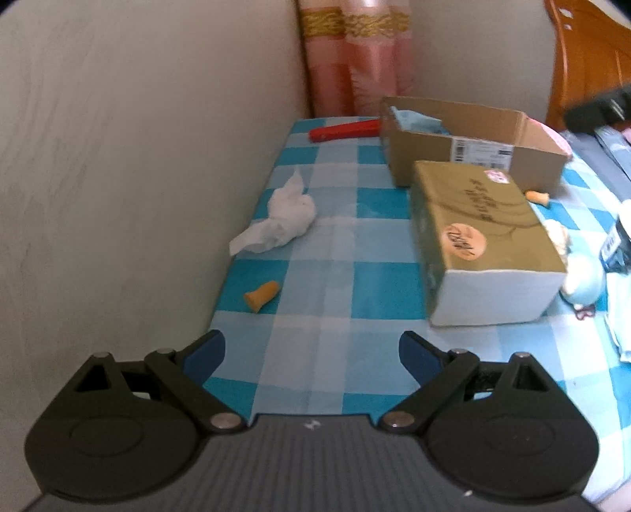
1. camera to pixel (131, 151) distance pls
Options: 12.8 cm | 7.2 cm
12.8 cm
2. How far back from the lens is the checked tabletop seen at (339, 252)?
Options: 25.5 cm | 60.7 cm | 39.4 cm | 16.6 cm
25.5 cm
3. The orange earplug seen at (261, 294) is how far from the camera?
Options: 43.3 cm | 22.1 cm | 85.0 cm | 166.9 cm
22.1 cm
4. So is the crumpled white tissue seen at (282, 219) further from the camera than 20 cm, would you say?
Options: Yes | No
Yes
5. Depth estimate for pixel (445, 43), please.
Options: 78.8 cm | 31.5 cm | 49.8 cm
78.8 cm
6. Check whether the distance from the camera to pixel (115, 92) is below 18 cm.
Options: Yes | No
Yes
